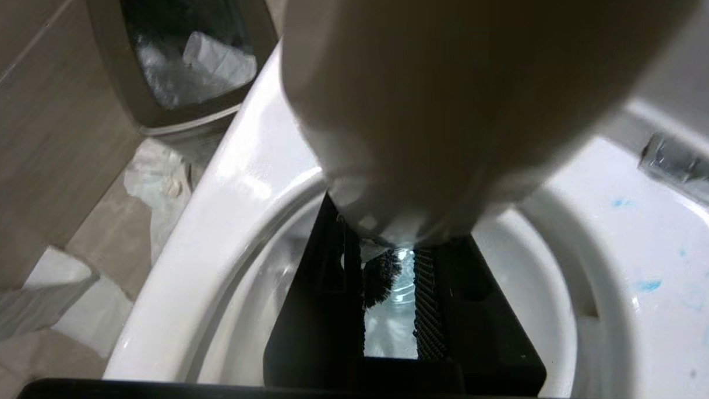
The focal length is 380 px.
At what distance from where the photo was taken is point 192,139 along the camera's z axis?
0.406m

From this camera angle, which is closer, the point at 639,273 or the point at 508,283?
the point at 639,273

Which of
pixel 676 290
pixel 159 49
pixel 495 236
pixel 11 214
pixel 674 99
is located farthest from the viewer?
pixel 11 214

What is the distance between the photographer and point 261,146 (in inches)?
10.27

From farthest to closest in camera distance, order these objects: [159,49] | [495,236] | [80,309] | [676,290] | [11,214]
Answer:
1. [80,309]
2. [11,214]
3. [159,49]
4. [495,236]
5. [676,290]

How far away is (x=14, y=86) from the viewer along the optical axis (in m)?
0.432

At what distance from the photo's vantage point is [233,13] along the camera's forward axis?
19.01 inches

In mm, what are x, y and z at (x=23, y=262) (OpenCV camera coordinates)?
(-551, 105, 613)

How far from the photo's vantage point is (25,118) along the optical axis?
468 mm

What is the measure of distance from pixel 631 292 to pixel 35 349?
0.847m

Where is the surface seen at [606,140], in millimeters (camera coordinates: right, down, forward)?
(178, -42, 269)

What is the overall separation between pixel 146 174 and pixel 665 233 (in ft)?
2.370

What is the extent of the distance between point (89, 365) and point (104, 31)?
0.550 m

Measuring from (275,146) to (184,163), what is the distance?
0.474 metres

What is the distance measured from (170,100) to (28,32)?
0.178m

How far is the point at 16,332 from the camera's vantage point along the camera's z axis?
1.758ft

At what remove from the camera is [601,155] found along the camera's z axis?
26.8 centimetres

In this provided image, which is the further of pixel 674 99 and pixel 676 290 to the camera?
pixel 676 290

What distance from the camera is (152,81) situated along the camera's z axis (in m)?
0.411

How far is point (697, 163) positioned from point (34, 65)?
2.116 ft

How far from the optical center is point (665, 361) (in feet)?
0.837

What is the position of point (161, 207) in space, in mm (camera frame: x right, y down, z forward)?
(-351, 13, 679)
